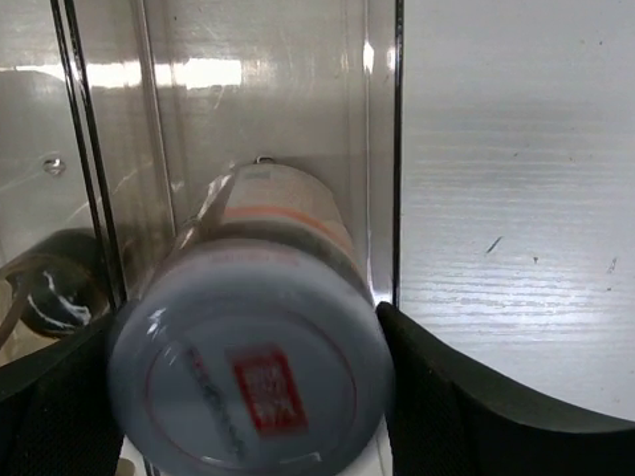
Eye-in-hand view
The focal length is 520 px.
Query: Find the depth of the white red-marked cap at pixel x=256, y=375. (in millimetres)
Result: Maybe 106 millimetres.
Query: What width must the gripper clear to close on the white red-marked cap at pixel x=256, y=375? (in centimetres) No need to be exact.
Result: I'd put it at 6 centimetres.
